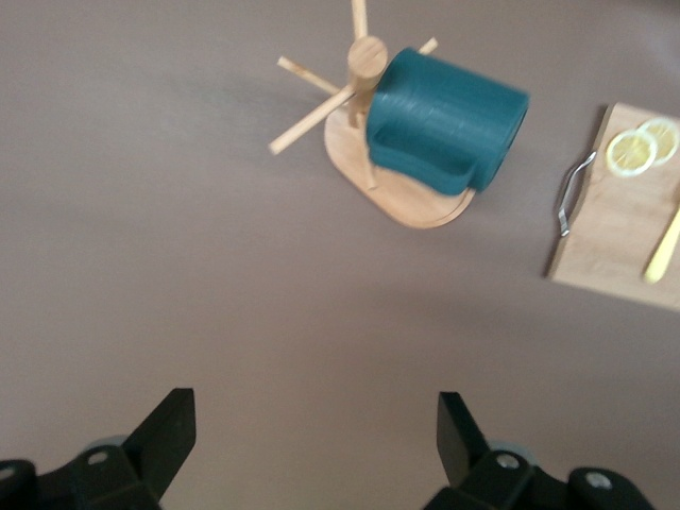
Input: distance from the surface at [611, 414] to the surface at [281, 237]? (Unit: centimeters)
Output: 56.5
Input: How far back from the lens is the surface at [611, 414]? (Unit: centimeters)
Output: 62.2
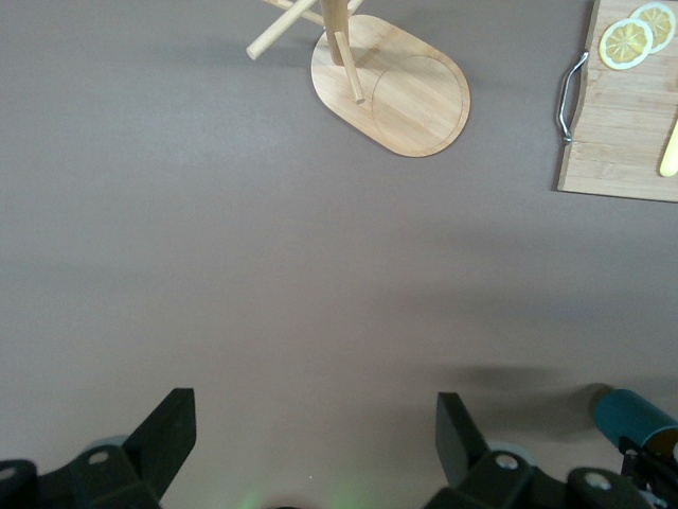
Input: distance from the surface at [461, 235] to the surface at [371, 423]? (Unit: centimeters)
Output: 32.0
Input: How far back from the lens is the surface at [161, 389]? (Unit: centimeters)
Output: 63.6
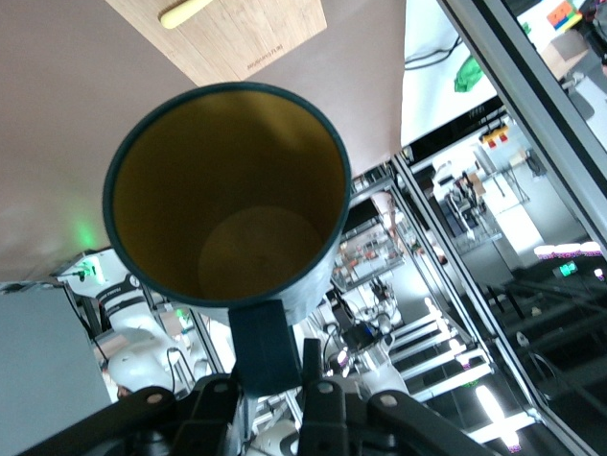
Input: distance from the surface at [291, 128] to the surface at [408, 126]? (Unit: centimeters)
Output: 135.9
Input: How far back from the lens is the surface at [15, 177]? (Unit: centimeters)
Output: 63.4
